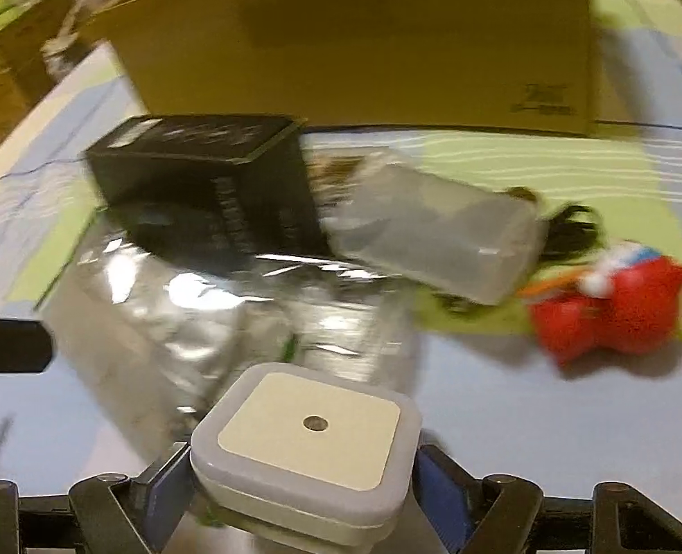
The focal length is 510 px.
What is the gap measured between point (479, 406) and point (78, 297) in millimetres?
192

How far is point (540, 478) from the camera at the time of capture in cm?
17.1

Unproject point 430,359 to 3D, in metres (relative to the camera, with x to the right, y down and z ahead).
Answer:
(0.038, 0.035, 0.218)

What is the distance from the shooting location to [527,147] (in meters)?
0.30

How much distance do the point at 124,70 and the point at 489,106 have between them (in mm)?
269

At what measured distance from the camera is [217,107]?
14.47 inches

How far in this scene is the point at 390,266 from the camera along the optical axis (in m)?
0.21

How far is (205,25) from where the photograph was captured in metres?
0.31

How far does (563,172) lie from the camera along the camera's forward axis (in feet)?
0.92

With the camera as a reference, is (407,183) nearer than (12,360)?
No

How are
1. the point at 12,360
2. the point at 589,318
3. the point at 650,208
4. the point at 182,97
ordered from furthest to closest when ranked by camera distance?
1. the point at 182,97
2. the point at 650,208
3. the point at 589,318
4. the point at 12,360

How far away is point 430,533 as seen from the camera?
0.16 m

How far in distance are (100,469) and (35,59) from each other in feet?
4.28

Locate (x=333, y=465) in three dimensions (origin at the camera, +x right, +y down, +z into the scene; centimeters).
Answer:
(-0.1, 4.1, 10.8)

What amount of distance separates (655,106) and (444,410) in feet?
0.91

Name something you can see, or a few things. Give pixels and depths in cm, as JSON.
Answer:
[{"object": "white square night light", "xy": [306, 454], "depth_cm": 10.9}, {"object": "checked tablecloth", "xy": [653, 406], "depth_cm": 17.8}, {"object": "silver foil bag", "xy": [195, 309], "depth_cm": 19.4}]

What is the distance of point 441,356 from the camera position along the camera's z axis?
0.714 ft

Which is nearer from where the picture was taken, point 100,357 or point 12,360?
point 12,360
